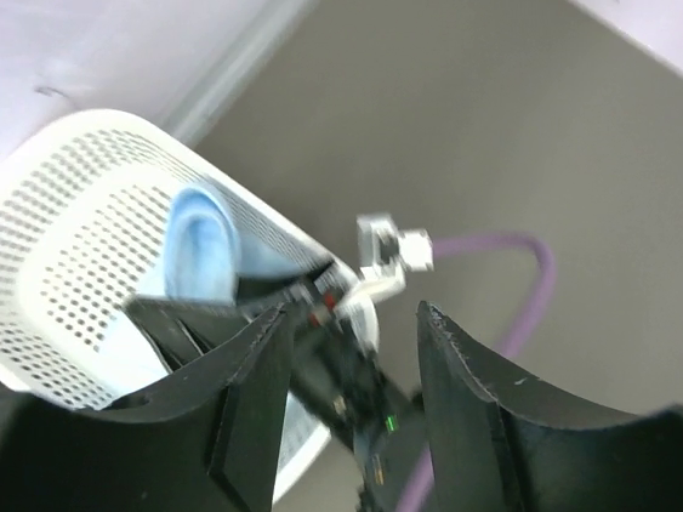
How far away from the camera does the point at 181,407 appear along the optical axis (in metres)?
0.070

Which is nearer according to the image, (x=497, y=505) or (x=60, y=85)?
(x=497, y=505)

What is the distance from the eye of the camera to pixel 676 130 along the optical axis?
571mm

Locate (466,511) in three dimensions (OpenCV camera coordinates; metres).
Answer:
(0.023, 0.047, 0.086)

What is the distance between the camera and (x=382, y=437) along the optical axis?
255 millimetres

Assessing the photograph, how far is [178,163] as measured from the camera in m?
0.443

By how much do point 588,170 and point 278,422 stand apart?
546 mm

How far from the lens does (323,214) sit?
20.30 inches

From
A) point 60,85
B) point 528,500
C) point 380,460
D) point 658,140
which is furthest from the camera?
point 658,140

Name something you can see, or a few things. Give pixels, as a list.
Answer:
- purple cable (528, 313)

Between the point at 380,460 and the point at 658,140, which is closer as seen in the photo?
the point at 380,460

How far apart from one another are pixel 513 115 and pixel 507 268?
0.185m

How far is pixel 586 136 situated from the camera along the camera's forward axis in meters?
0.558

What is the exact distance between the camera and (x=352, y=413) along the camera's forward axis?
30.4cm

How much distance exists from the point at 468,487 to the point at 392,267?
230 millimetres

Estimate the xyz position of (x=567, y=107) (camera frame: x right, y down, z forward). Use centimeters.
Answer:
(27.3, -18.0, 56.4)

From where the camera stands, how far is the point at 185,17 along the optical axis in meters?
0.501

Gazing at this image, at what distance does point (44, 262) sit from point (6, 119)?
14.8cm
